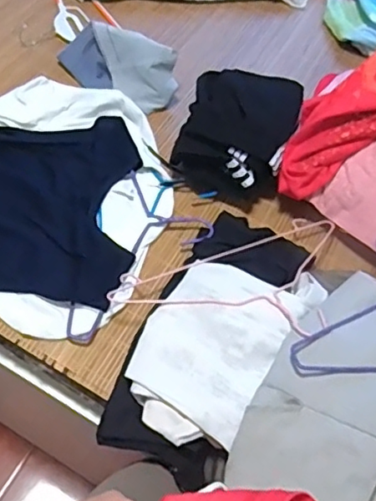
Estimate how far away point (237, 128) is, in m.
0.889
